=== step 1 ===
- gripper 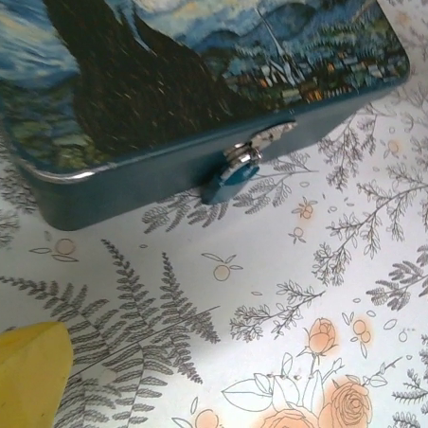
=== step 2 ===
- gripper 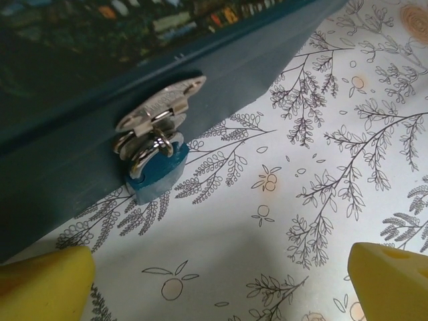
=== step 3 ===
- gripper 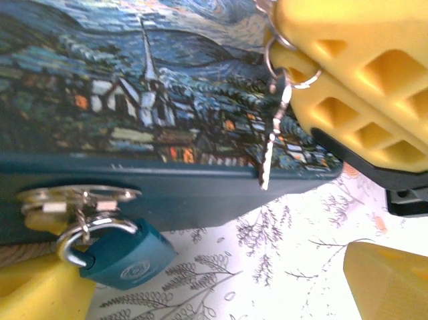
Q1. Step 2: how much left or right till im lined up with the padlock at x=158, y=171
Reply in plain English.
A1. Something like 2.2 centimeters left.

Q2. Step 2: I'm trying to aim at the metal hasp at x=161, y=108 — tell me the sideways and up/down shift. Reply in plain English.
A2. Needs 1.4 centimeters left and 5.7 centimeters up to point at the metal hasp at x=161, y=108.

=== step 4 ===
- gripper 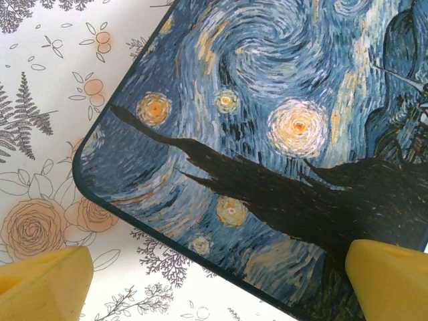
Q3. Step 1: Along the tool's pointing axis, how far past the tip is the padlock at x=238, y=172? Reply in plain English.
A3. I'd say 9.1 centimeters.

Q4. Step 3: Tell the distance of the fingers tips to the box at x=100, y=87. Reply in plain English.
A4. 6.9 centimeters in a straight line.

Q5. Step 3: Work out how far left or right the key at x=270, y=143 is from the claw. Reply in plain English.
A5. Best guess: 1.3 centimeters right.

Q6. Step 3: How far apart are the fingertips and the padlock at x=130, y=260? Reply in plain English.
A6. Roughly 3.2 centimeters.

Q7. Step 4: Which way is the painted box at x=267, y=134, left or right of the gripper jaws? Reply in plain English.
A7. Looks like right.

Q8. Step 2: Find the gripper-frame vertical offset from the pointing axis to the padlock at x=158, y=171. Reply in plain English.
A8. Roughly 3.0 centimeters up.

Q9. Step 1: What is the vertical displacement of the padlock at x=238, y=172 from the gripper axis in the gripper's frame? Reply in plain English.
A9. That's 0.9 centimeters up, gripper frame.

